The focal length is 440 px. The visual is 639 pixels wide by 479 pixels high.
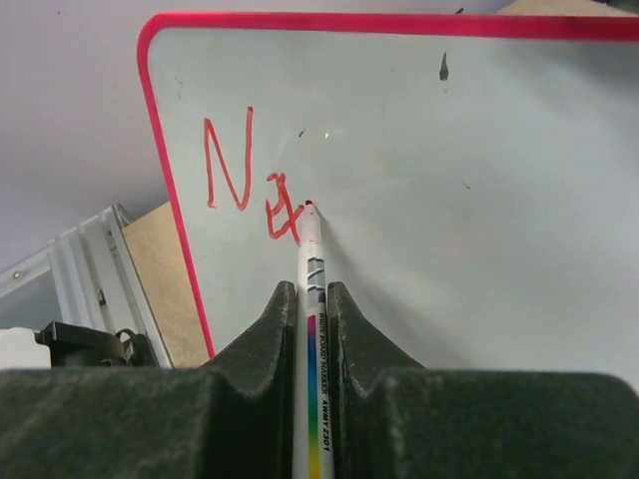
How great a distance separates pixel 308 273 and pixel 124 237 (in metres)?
0.437

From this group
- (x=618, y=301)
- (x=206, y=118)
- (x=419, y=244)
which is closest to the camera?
(x=618, y=301)

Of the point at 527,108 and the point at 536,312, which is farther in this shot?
the point at 536,312

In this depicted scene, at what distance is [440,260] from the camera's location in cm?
17.2

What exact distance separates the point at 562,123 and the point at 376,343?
0.090 m

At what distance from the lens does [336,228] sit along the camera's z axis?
0.191 meters

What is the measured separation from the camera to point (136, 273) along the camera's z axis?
0.486 m

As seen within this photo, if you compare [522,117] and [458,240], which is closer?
[522,117]

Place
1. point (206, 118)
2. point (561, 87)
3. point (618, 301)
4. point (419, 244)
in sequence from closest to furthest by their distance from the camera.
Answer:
point (561, 87) → point (618, 301) → point (419, 244) → point (206, 118)

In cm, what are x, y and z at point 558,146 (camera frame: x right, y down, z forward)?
(7.3, -2.8, 13.1)

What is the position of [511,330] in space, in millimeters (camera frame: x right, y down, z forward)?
(76, 36, 171)

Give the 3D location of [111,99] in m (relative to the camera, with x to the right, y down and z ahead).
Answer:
(-0.221, -0.149, 0.458)

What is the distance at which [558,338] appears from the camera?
162 millimetres

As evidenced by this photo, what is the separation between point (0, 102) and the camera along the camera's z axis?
407mm

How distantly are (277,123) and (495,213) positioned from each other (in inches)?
3.65

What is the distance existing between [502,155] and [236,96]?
109 mm

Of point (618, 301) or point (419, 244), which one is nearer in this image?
point (618, 301)

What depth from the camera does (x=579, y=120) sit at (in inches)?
4.94

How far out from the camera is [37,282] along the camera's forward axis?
1.666ft

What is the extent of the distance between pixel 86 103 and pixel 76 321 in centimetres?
23.1

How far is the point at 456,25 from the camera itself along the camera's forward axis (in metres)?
0.130

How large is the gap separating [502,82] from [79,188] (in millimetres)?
508

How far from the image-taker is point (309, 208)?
7.57 inches
